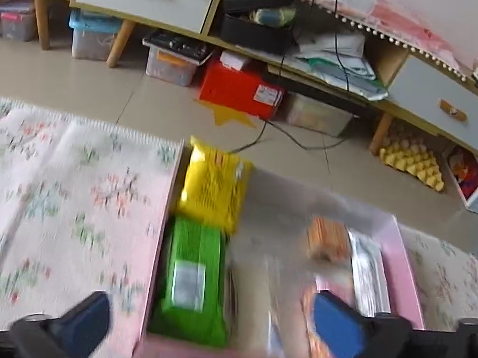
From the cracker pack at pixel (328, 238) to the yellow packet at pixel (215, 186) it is 128mm.
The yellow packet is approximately 54mm in width.
